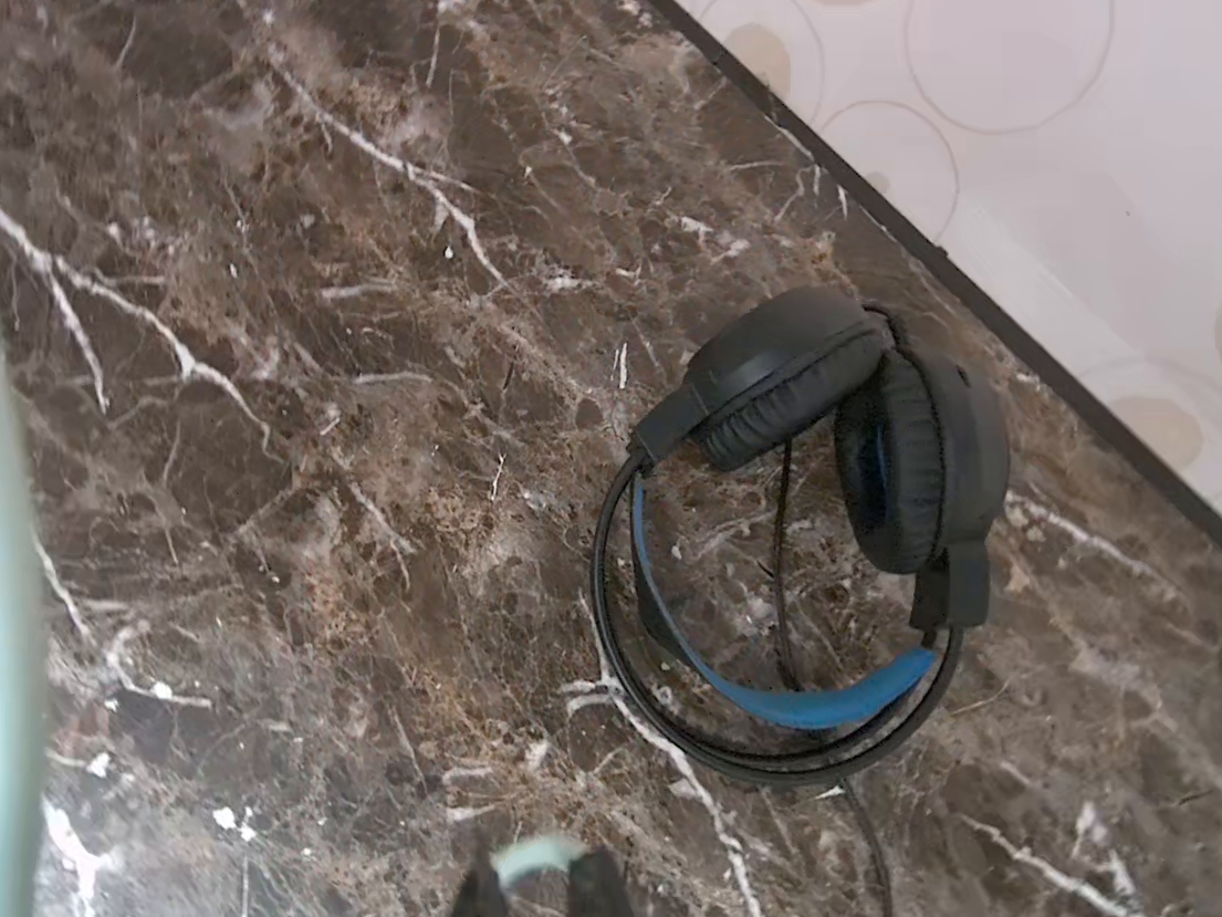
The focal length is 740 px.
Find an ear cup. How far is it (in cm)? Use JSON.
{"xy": [891, 469], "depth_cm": 33.9}
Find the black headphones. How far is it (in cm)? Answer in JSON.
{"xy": [818, 354], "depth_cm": 32.7}
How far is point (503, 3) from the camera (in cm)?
48.6
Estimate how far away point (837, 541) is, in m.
0.41
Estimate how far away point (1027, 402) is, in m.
0.45
